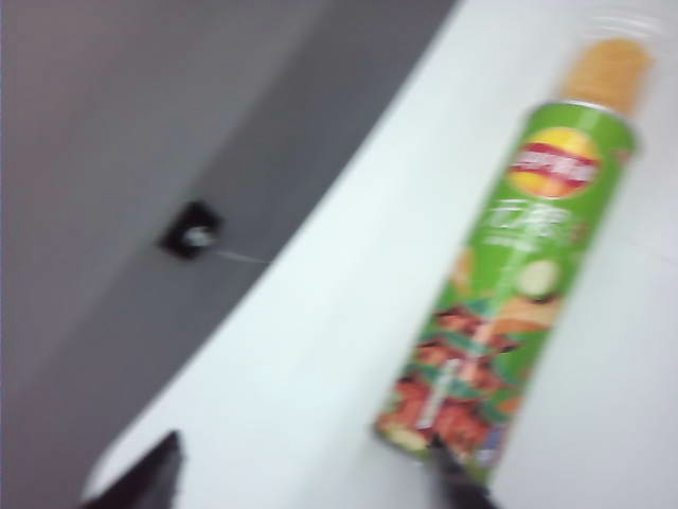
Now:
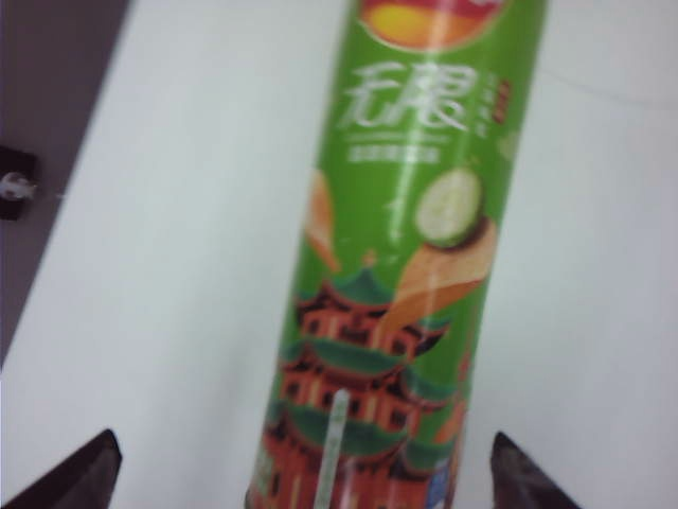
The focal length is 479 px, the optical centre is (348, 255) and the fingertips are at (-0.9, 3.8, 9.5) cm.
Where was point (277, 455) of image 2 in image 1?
[405, 391]
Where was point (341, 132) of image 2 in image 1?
[482, 228]
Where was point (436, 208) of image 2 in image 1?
[531, 277]
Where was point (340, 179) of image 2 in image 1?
[478, 251]
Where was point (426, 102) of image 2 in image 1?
[536, 221]
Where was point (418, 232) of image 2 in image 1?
[517, 286]
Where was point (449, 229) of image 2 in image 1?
[536, 290]
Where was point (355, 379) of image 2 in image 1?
[462, 355]
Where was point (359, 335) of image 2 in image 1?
[470, 332]
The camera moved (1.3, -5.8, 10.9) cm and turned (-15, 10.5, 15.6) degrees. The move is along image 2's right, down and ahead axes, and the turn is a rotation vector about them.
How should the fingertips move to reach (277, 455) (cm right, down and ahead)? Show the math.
Match in image 1: (405, 391)
Lens distortion: small
Without the rotation = (405, 391) rotated by (15, -10.5, -15.6) degrees = (333, 255)
Shift in y = 255 - 455 = -200 px
Pixels from centre = 255 - 255 = 0 px
Depth = (focal length * move down - pixels from centre * move ahead) / shift = (479 * (-5.8) - 0 * 10.9) / (-200) = (-2778.2 - 0) / (-200) = -2778.2 / (-200) = 13.9 cm
Right of the camera = (x - centre x) * depth / focal length = (277 - 348) * 13.9 / 479 = -2.1 cm
Down from the camera = (y - centre y) * depth / focal length = (455 - 255) * 13.9 / 479 = 5.8 cm
From the fingertips = (right, down, depth) - fingertips = (-2.1, 5.8, 13.9) - (-0.9, 3.8, 9.5) = (-1.2, 2.0, 4.4) cm
Between the fingers? no
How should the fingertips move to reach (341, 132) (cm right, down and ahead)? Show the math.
Match in image 1: (482, 228)
Lens distortion: small
Without the rotation = (482, 228) rotated by (15, -10.5, -15.6) degrees = (367, 77)
Shift in y = 77 - 132 = -55 px
Pixels from centre = 77 - 255 = -178 px
Depth = (focal length * move down - pixels from centre * move ahead) / shift = (479 * (-5.8) - (-178) * 10.9) / (-55) = (-2778.2 - (-1940.2)) / (-55) = -838 / (-55) = 15.2 cm
Right of the camera = (x - centre x) * depth / focal length = (341 - 348) * 15.2 / 479 = -0.2 cm
Down from the camera = (y - centre y) * depth / focal length = (132 - 255) * 15.2 / 479 = -3.9 cm
From the fingertips = (right, down, depth) - fingertips = (-0.2, -3.9, 15.2) - (-0.9, 3.8, 9.5) = (0.7, -7.7, 5.7) cm
Between the fingers? no
